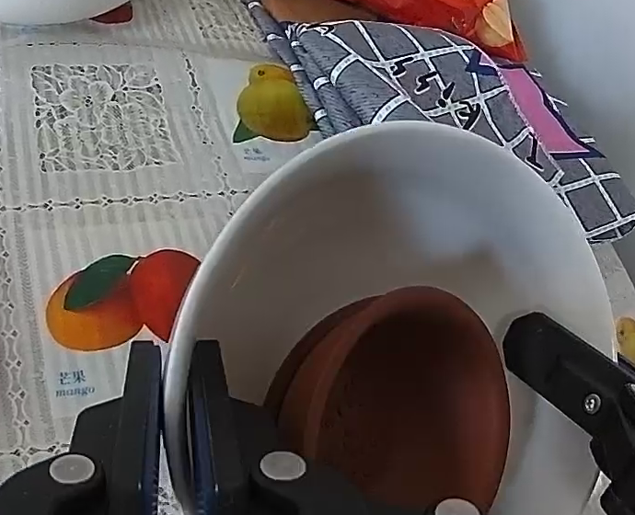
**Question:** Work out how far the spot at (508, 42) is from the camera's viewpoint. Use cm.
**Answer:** It's about 46.5 centimeters away.

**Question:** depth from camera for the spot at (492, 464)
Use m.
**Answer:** The spot at (492, 464) sits about 0.135 meters away.

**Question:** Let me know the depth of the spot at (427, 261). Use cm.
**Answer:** 16.0 centimeters or so.

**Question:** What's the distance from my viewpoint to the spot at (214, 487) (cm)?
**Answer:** Close to 7.7 centimeters.

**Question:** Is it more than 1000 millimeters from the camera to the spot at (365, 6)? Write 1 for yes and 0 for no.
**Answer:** 0

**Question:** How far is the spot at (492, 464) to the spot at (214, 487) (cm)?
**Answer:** 8.6 centimeters or so.

